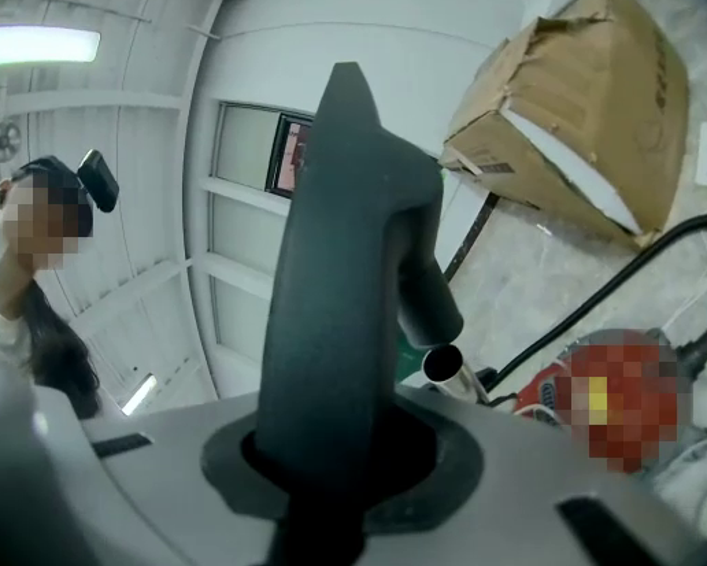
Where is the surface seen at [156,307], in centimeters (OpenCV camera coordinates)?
(-241.0, 32.7, 195.0)

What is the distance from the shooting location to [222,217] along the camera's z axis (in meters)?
1.979

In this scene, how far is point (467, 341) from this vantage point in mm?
1170

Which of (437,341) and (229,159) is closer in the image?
(437,341)

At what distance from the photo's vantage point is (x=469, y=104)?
477 mm

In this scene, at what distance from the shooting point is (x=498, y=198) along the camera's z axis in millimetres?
1281

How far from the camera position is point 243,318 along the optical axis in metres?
2.661

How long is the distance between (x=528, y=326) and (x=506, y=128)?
82.4 centimetres

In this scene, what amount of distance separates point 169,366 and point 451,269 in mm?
3944

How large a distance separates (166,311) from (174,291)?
301 millimetres

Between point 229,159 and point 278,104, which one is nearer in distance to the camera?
point 278,104

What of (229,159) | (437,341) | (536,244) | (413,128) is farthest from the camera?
(229,159)

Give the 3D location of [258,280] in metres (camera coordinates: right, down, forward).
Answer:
(-1.040, -0.025, 2.133)

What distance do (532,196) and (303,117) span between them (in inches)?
69.80

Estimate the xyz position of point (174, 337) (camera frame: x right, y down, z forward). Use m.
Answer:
(-2.601, 0.827, 2.403)

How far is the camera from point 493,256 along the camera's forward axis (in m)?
1.191

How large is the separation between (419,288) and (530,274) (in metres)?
1.105

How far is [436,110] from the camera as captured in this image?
1.077 meters

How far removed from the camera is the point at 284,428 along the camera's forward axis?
0.051 m

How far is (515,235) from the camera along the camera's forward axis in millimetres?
1021

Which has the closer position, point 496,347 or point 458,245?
point 496,347

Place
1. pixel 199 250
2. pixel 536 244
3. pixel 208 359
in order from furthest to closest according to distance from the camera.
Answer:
pixel 208 359 → pixel 199 250 → pixel 536 244

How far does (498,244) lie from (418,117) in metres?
1.000
